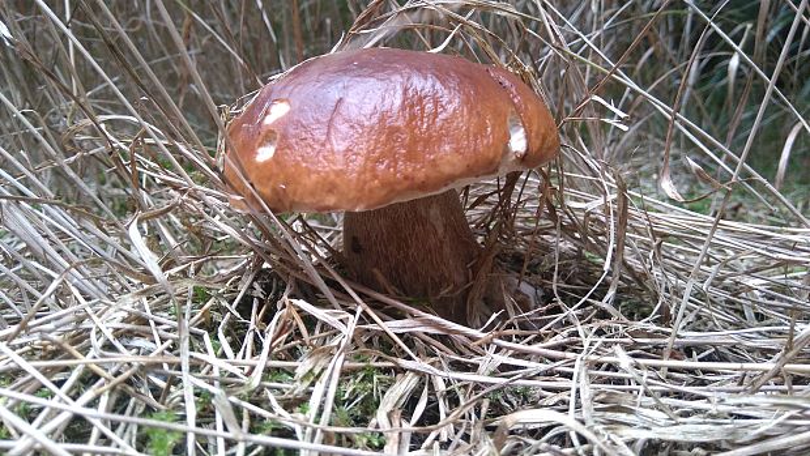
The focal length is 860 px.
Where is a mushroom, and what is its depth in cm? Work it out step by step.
Pixel: (391, 158)
Edges: (229, 140), (550, 158)
Span in pixels = √((550 - 229)² + (158 - 140)²) = 322 px
Physical span ≈ 12.4 cm
Distance from the camera = focal length · physical span / span in pixels = 860 · 12.4 / 322 = 33.1 cm
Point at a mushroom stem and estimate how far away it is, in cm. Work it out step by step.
Pixel: (414, 251)
Edges: (344, 224), (470, 273)
Span in pixels = √((470 - 344)² + (273 - 224)²) = 135 px
Physical span ≈ 6.1 cm
Distance from the camera = focal length · physical span / span in pixels = 860 · 6.1 / 135 = 38.9 cm
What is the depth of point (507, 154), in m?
0.330
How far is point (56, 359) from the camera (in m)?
0.308
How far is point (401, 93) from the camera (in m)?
0.326
